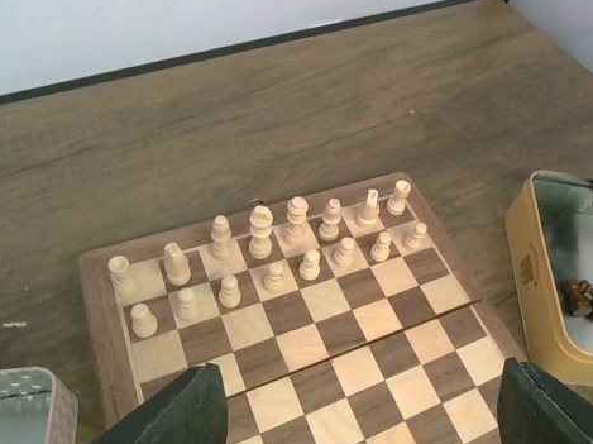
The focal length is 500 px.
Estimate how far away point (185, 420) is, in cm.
7.4
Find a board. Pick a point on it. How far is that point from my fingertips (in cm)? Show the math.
Where the fingertips would meet: pixel (363, 393), depth ≈ 9.5 cm
Board: pixel (297, 329), depth ≈ 36.2 cm
Forward = object depth − fingertip depth = 36.2 − 9.5 = 26.7 cm
Right of the fingertips ≈ -4.6 cm
Down from the fingertips ≈ 5.0 cm
Straight-line distance = √(forward² + right² + down²) = √(26.7² + (-4.6)² + 5.0²) = 27.6 cm
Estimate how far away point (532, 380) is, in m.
0.081
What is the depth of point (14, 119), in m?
0.464
